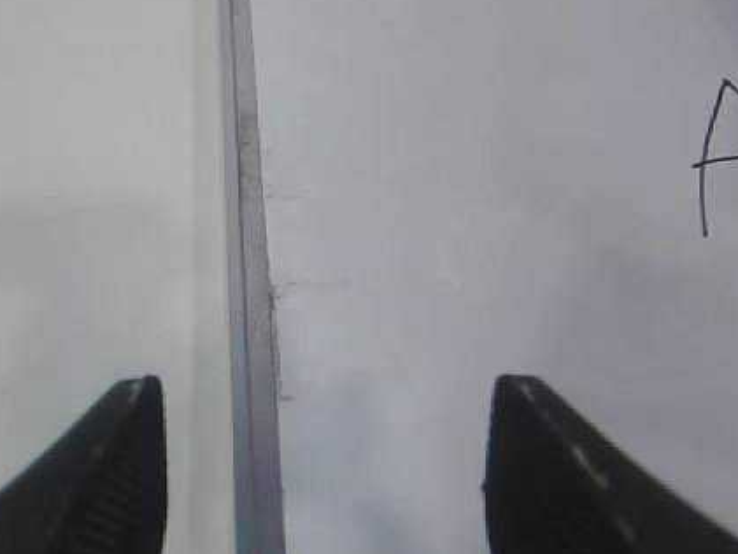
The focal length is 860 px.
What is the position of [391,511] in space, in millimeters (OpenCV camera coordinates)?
(8, 81, 309)

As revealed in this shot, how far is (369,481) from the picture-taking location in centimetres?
31.5

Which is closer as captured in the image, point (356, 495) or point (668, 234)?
point (356, 495)

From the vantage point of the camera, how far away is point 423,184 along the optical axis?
15.65 inches

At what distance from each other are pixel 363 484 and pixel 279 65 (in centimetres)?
22.6

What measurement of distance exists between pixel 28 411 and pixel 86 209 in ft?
0.322

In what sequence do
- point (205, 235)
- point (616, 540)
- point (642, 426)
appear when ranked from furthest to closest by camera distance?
1. point (205, 235)
2. point (642, 426)
3. point (616, 540)

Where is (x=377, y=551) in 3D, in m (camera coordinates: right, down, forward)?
(0.003, 0.092, 0.301)

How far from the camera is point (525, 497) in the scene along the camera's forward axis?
10.5cm

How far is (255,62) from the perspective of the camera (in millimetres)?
438

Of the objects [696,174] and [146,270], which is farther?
[696,174]

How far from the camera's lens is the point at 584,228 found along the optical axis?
390 millimetres

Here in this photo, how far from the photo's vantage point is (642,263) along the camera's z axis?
0.381 m

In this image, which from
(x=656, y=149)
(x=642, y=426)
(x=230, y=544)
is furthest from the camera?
(x=656, y=149)

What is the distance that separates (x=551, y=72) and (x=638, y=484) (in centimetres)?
38.5

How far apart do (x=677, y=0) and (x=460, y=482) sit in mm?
319

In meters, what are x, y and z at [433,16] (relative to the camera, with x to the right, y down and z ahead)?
(0.036, -0.143, 0.469)

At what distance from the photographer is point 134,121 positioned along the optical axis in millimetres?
412

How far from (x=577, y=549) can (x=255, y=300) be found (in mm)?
275

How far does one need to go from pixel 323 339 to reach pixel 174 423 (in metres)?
0.066

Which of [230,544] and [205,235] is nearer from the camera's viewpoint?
[230,544]

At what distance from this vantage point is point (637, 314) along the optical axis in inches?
14.39

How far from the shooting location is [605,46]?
463 mm
